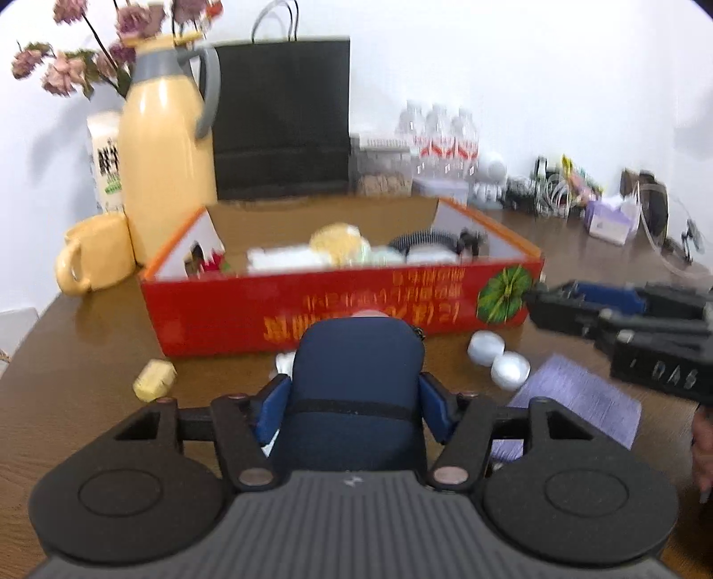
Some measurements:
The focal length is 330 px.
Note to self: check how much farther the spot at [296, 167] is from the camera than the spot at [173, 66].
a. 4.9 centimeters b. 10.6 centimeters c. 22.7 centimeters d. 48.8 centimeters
c. 22.7 centimeters
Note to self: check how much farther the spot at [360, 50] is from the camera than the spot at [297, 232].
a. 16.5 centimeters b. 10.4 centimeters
b. 10.4 centimeters
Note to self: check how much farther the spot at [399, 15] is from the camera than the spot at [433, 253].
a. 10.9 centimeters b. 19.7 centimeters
b. 19.7 centimeters
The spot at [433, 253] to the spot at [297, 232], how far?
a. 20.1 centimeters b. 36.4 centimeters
a. 20.1 centimeters
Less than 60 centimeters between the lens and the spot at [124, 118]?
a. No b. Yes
b. Yes
